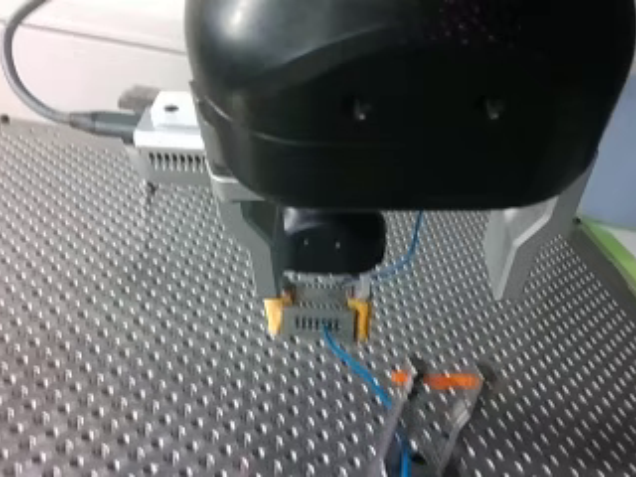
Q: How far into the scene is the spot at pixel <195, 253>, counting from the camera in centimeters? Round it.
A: 57 centimetres
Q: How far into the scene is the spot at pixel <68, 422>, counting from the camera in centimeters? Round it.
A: 37 centimetres
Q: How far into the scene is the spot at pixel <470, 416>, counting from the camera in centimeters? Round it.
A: 21 centimetres
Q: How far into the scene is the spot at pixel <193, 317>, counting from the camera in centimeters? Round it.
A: 48 centimetres
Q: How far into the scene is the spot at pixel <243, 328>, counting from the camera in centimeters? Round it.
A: 48 centimetres
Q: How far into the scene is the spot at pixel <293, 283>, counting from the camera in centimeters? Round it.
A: 36 centimetres
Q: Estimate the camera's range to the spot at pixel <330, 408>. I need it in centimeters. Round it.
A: 41 centimetres
